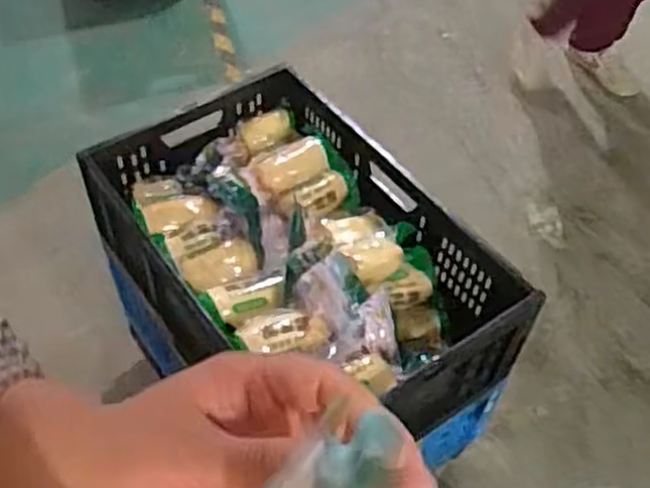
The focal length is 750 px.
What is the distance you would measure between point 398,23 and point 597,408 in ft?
3.98

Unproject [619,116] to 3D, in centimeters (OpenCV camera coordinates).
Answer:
(76.3, -33.1, 197.1)

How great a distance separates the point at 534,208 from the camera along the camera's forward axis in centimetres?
178.6

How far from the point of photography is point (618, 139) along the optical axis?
1.93m

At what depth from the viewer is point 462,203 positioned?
5.885 ft

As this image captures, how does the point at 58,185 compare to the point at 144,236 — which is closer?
the point at 144,236

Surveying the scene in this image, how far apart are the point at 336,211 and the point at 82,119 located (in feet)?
3.00

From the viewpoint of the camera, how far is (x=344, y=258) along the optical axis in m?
1.01

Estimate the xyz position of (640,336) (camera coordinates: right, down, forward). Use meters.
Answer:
(0.657, 0.192, 1.596)

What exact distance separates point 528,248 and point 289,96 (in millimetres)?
756

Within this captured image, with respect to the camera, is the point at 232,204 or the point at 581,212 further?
the point at 581,212

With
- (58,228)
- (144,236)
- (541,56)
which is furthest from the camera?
(541,56)

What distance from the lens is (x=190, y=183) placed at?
1.21 meters

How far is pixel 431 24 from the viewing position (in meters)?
2.11

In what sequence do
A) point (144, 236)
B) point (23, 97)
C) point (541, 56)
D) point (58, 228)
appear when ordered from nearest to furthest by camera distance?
point (144, 236) < point (58, 228) < point (23, 97) < point (541, 56)

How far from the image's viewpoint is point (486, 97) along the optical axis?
194.0cm

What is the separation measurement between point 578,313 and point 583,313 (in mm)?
11

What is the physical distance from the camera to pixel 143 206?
116.3 centimetres

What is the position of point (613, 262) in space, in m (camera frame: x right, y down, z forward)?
(0.644, 0.041, 1.706)

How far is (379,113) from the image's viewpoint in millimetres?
1942

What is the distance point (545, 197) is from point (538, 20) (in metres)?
0.49

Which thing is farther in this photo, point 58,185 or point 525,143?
point 525,143

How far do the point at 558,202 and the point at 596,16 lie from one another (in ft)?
1.56
